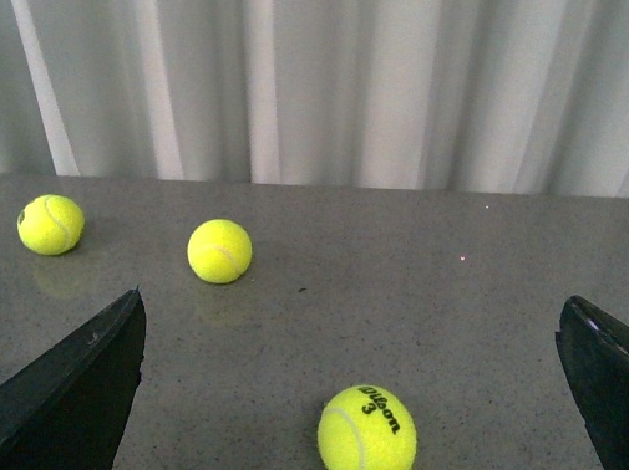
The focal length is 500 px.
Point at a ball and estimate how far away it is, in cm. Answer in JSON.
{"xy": [368, 432], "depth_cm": 31.6}
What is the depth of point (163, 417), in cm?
39.3
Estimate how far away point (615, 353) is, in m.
0.082
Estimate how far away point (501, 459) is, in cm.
36.4
